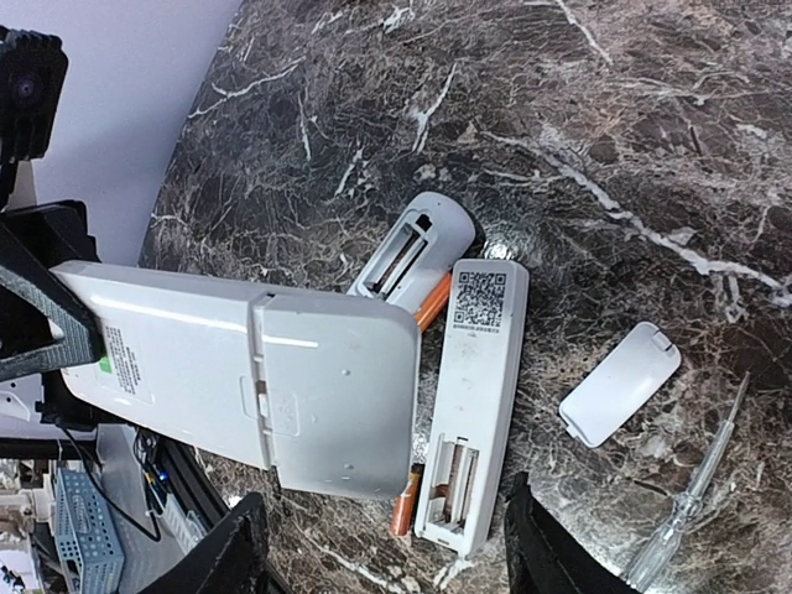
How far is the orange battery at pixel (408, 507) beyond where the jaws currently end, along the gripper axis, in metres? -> 0.087 m
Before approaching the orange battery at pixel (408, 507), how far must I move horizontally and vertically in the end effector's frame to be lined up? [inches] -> Right by 0.5 in, down by 4.6 in
